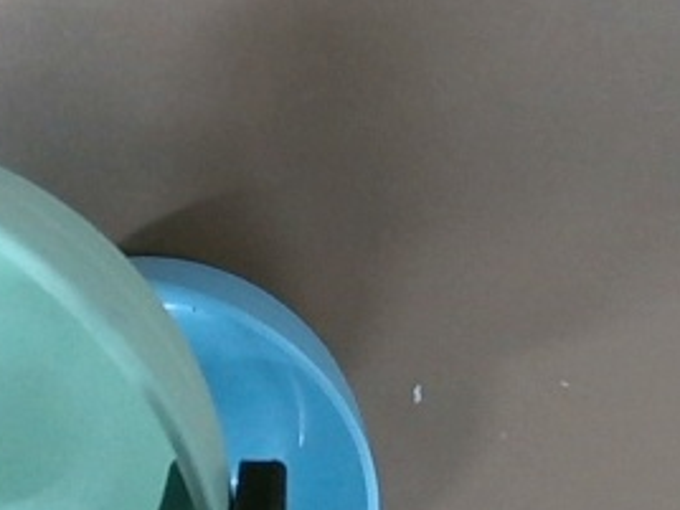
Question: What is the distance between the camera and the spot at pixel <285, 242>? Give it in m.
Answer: It's about 0.305 m away.

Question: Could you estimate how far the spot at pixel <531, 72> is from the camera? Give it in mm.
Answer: Maybe 276 mm.

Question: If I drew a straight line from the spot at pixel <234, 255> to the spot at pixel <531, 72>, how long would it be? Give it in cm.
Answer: Close to 10.6 cm.

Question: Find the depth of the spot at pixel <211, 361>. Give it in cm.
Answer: Around 30.6 cm.

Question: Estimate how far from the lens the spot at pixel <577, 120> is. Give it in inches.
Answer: The spot at pixel <577, 120> sits about 11.0 in away.

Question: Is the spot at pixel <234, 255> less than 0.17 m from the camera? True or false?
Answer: False.

